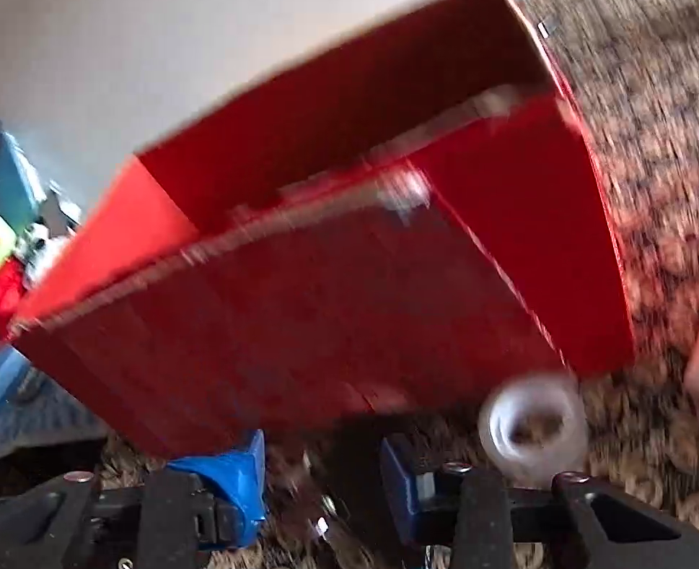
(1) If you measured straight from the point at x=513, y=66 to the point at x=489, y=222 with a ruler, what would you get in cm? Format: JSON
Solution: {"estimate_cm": 19.3}
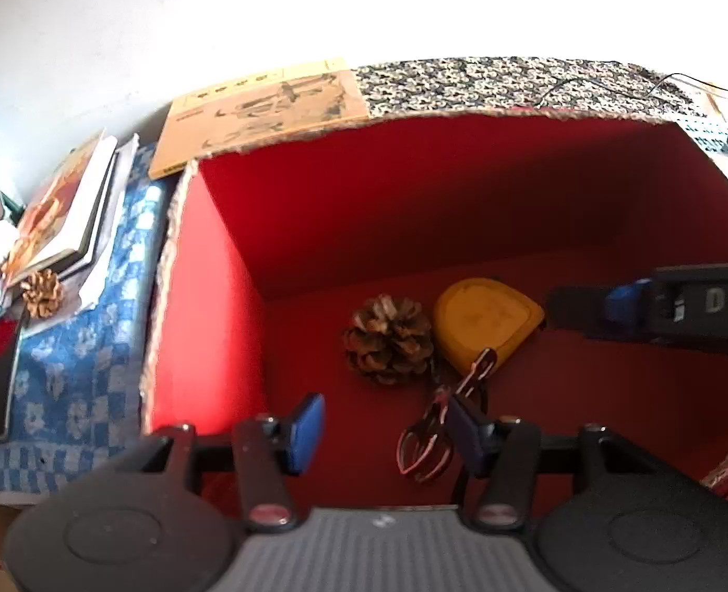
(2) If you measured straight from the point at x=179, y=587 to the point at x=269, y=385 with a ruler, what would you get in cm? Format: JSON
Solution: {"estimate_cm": 19.9}
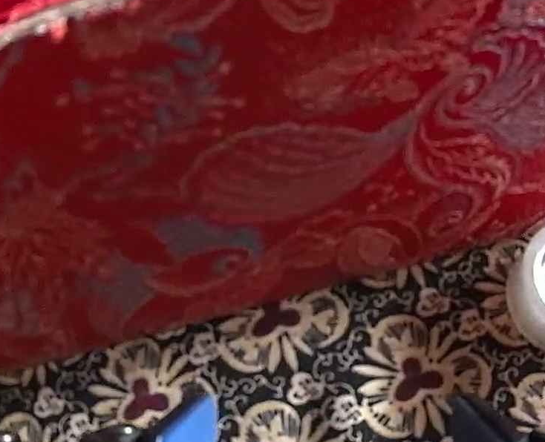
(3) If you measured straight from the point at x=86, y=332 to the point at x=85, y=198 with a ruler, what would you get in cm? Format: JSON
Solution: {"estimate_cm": 6.7}
